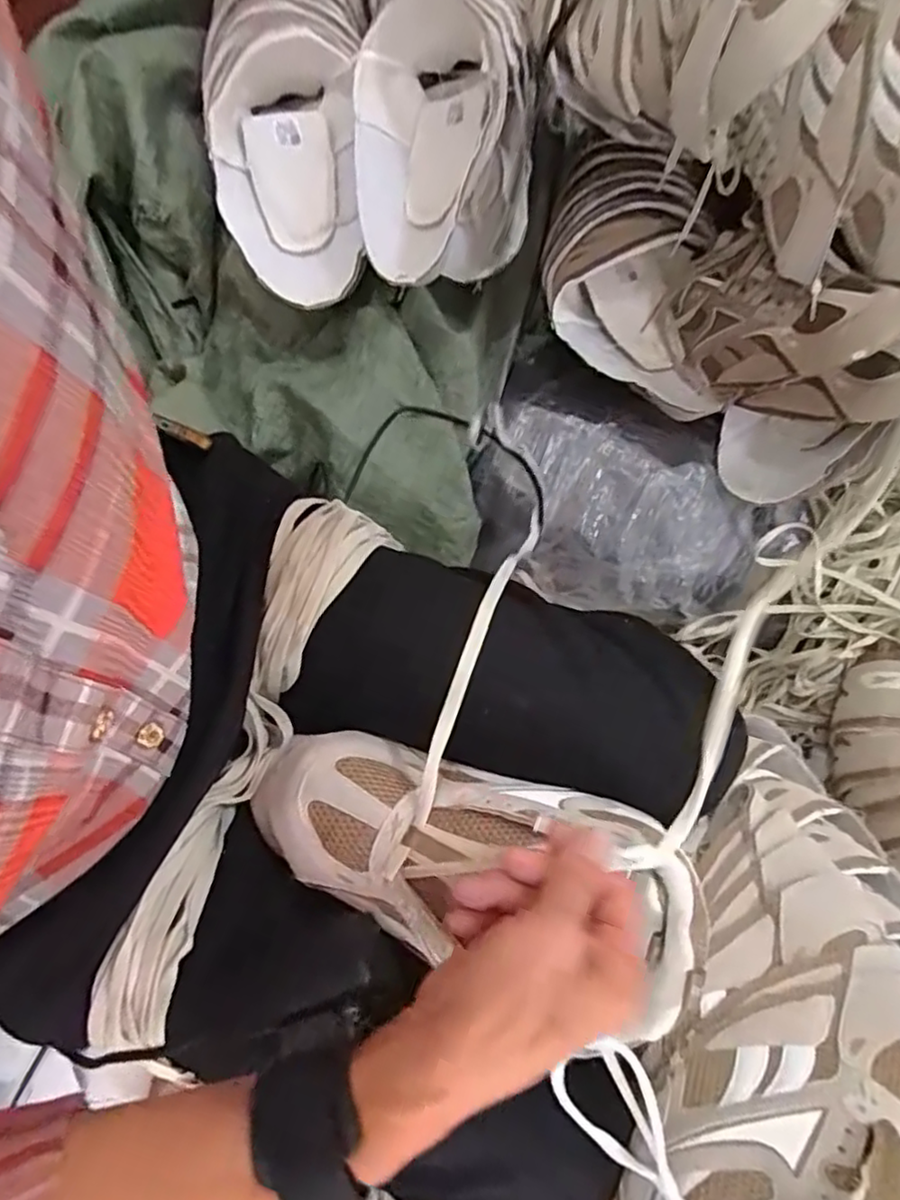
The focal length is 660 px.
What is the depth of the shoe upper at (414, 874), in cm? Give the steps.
Endpoints: (255, 786), (692, 959)
Actual span: about 25.2 cm
Span in the image = sqrt((692 - 255)^2 + (959 - 786)^2) = 470 px
Distance = focal length * actual span / span in the image = 660 * 25.2 / 470 = 35.4 cm
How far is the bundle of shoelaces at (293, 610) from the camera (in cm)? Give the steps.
Endpoints: (349, 508), (93, 1062)
Actual span: about 36.0 cm
Span in the image = sqrt((349 - 93)^2 + (1062 - 508)^2) = 610 px
Distance = focal length * actual span / span in the image = 660 * 36.0 / 610 = 39.0 cm
